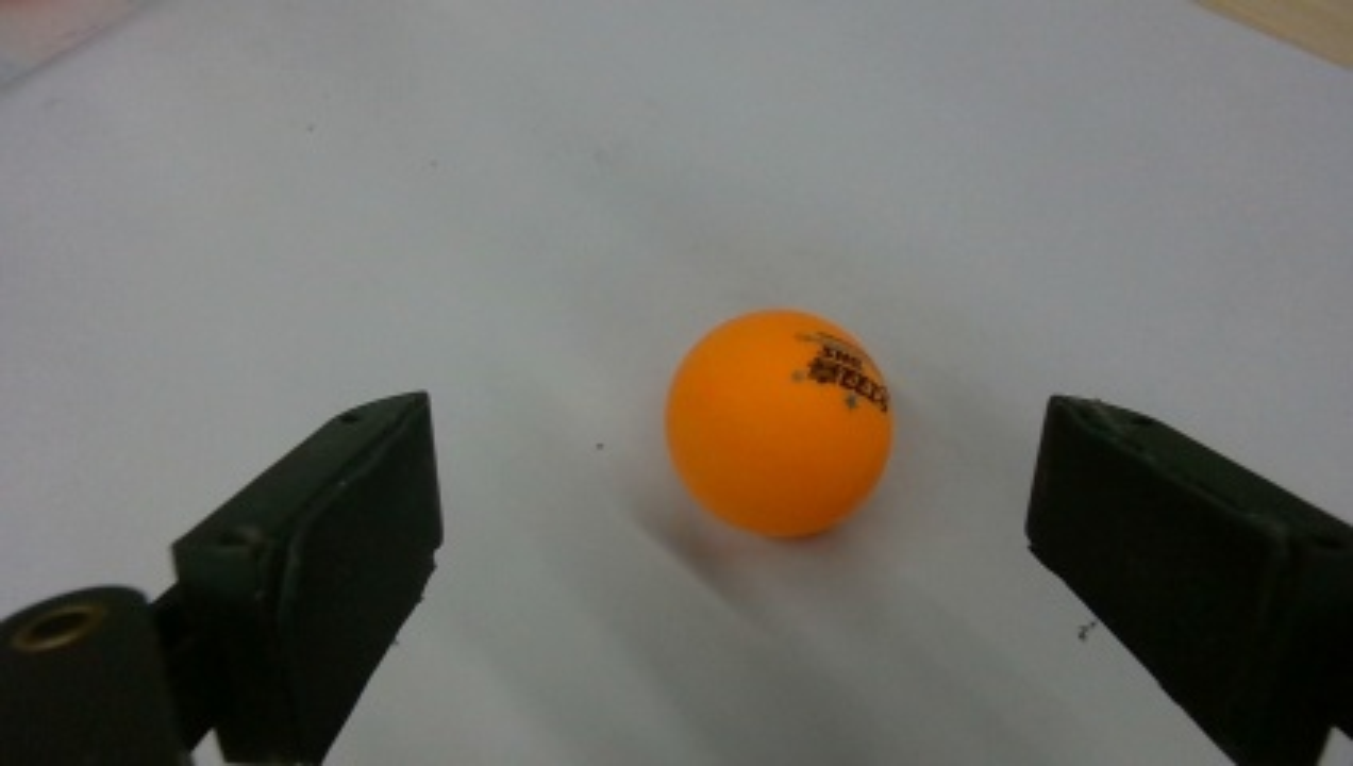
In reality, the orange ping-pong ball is 0.037 m wide.
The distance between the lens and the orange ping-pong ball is 0.105 m.
